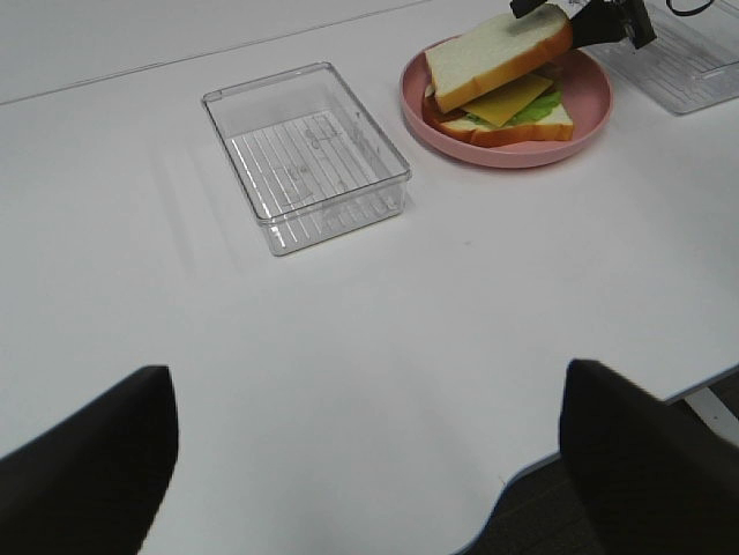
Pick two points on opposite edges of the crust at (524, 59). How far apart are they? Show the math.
Real span ≈ 13.3 cm
Opposite edges: (441, 109), (571, 32)
Span in the image = sqrt((571 - 441)^2 + (109 - 32)^2) = 151 px
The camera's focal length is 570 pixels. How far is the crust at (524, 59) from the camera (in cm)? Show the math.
Depth = focal length * real span / span in the image = 570 * 13.3 / 151 = 50.2 cm
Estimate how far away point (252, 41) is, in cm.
70.0
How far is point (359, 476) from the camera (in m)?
0.351
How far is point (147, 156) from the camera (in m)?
0.562
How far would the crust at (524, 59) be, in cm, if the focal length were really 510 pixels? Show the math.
Depth = focal length * real span / span in the image = 510 * 13.3 / 151 = 44.9 cm
